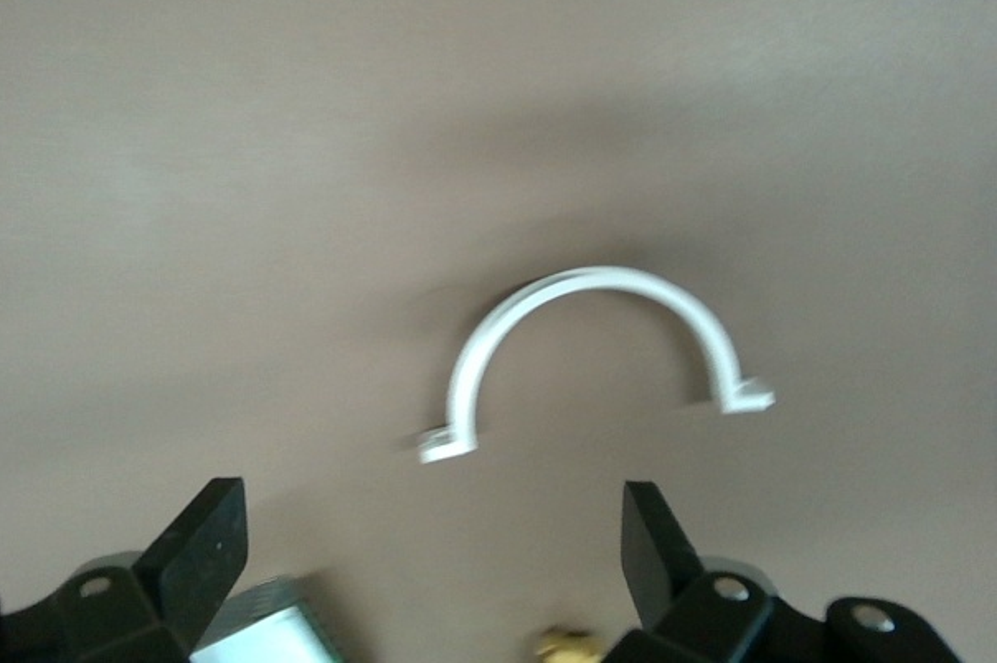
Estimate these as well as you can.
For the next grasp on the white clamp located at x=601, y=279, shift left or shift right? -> right
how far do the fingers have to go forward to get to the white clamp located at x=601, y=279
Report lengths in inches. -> 7.3 in
